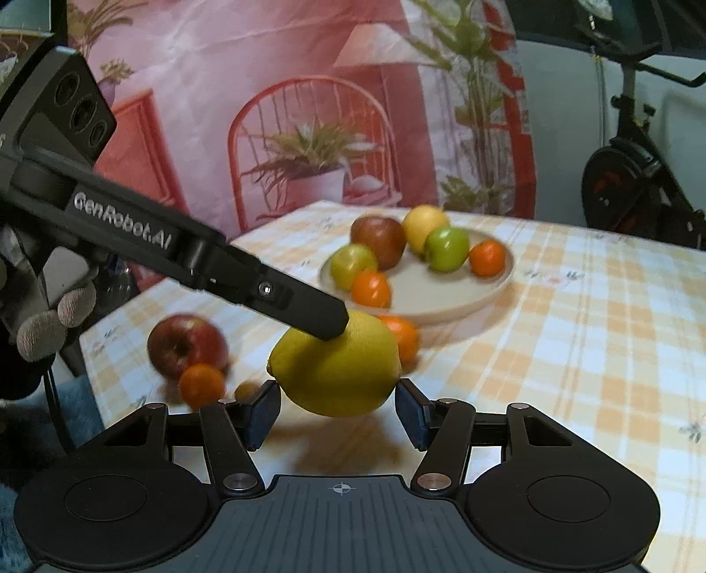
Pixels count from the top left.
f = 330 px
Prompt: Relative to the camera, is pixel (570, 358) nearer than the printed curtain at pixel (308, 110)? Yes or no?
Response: Yes.

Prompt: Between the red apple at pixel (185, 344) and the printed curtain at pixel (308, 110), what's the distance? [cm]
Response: 66.6

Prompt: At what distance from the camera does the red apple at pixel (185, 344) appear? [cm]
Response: 23.5

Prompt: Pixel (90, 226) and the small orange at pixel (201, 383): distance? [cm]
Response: 16.7

